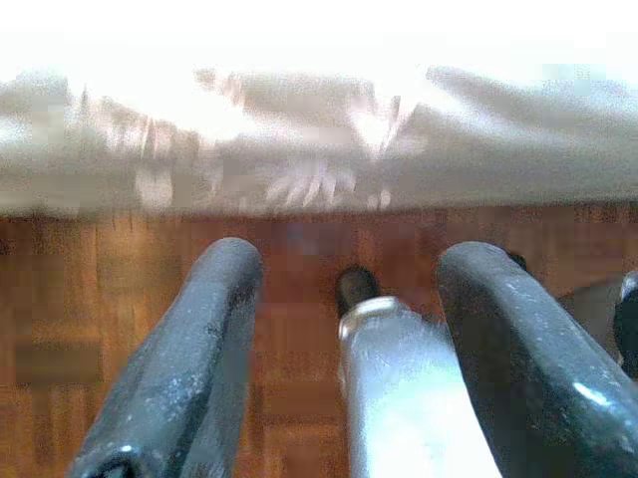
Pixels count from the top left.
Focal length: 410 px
point (445, 21) camera depth - 20.1 cm
point (535, 76) depth estimate - 21.3 cm
point (484, 430) to point (604, 164) straight line - 25.5 cm
closer one (point (50, 436), point (604, 164)) - point (604, 164)
viewer distance to point (292, 157) - 23.6 cm
far object point (484, 430) vs point (133, 256) - point (133, 256)
point (292, 157) to point (535, 76) dist - 14.1 cm
